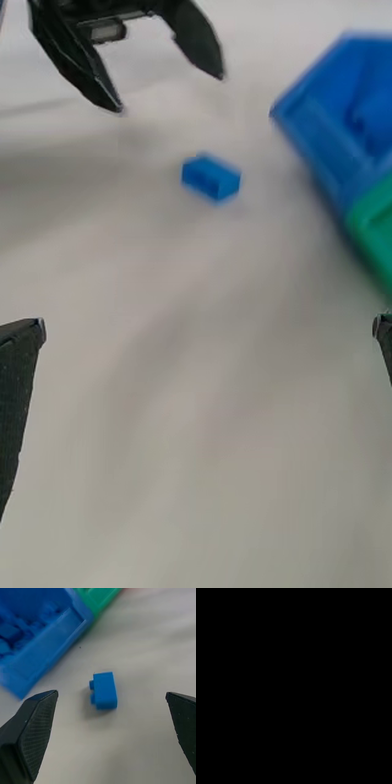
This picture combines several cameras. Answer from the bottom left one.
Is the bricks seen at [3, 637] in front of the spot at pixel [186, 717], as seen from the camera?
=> no
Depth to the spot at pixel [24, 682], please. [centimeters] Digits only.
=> 16.3
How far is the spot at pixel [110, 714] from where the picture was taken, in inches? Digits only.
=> 6.0
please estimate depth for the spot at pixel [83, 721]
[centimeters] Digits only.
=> 15.0
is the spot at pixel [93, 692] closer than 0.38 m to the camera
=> yes
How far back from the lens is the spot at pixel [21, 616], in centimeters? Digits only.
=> 23.5
